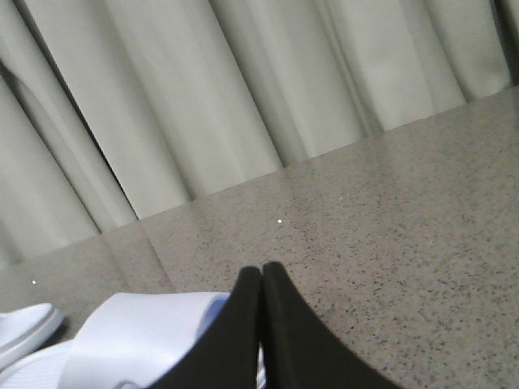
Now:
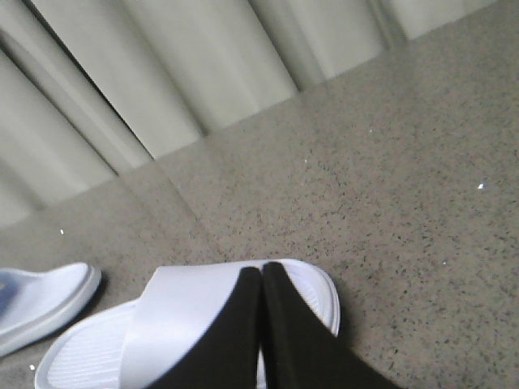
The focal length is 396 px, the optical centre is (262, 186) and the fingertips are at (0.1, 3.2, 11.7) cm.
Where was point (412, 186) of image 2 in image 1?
[370, 242]
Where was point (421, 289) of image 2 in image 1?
[367, 325]
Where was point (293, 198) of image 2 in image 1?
[262, 251]
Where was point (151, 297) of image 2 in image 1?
[103, 319]
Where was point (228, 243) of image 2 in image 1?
[194, 289]
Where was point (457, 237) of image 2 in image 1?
[405, 282]
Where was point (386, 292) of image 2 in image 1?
[334, 328]
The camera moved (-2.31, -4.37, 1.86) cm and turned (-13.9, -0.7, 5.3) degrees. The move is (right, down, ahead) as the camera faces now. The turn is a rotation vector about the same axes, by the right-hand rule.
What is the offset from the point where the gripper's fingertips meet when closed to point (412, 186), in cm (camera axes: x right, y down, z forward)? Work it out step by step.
In image 1: (370, 242)
Lens distortion: small
With the camera's turn undone = (370, 242) rotated by (13.9, 0.7, -5.3) degrees = (375, 135)
Disparity in y = 135 - 186 = -51 px
Pixels from centre = 135 - 186 = -51 px
Depth = (focal length * move down - pixels from centre * move ahead) / disparity = (396 * (-4.37) - (-51) * 1.86) / (-51) = (-1730.52 - (-94.86)) / (-51) = -1635.66 / (-51) = 32.1 cm
Right of the camera = (x - centre x) * depth / focal length = (412 - 262) * 32.1 / 396 = 12.2 cm
Down from the camera = (y - centre y) * depth / focal length = (186 - 186) * 32.1 / 396 = 0.0 cm
Offset = (right, down, depth) - fingertips = (12.2, 0.0, 32.1) - (0.1, 3.2, 11.7) = (12.1, -3.2, 20.4) cm
Between the fingers? no
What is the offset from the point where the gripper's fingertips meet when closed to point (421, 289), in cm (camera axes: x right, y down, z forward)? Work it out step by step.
In image 1: (367, 325)
Lens distortion: small
With the camera's turn undone = (367, 325) rotated by (13.9, 0.7, -5.3) degrees = (374, 214)
Disparity in y = 214 - 289 = -75 px
Pixels from centre = 214 - 186 = 28 px
Depth = (focal length * move down - pixels from centre * move ahead) / disparity = (396 * (-4.37) - 28 * 1.86) / (-75) = (-1730.52 - 52.08) / (-75) = -1782.6 / (-75) = 23.8 cm
Right of the camera = (x - centre x) * depth / focal length = (421 - 262) * 23.8 / 396 = 9.6 cm
Down from the camera = (y - centre y) * depth / focal length = (289 - 186) * 23.8 / 396 = 6.2 cm
Offset = (right, down, depth) - fingertips = (9.6, 6.2, 23.8) - (0.1, 3.2, 11.7) = (9.5, 3.0, 12.1) cm
Between the fingers? no
